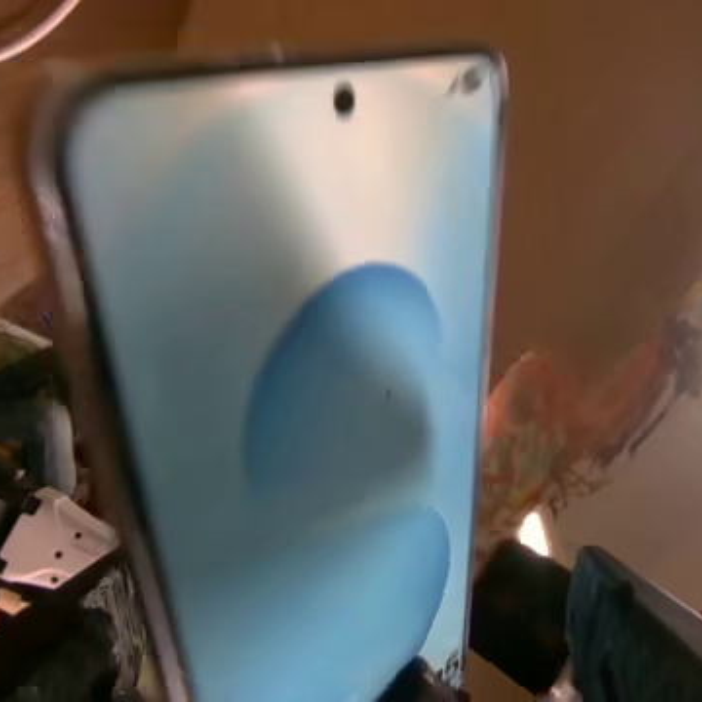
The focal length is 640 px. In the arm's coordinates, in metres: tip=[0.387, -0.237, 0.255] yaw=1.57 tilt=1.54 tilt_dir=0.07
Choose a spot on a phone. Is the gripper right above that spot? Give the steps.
Phone: at (268, 194)
Going straight down, the gripper lands at: (262, 534)
Offset right in the picture ≈ 0.043 m
Offset up in the picture ≈ -0.008 m (measured in the arm's xy plane; from this camera angle, the point appears above the landing spot)
Picture right, in the arm's axes = (cos(yaw), sin(yaw)) = (cos(1.57), sin(1.57)) = (0.001, 1.000)
Picture up, in the arm's axes = (-sin(yaw), cos(yaw)) = (-1.000, 0.001)
Move = offset right × picture right + offset up × picture up = 0.043 × (0.001, 1.000) + (-0.008) × (-1.000, 0.001) = (0.008, 0.043) m
New position = tip + move = (0.387, -0.237) + (0.008, 0.043) = (0.395, -0.194) m
Distance to move = √(0.008² + 0.043²) = 0.044 m
Lined up (within 0.02 m)? 0.044 ≥ 0.02, so no
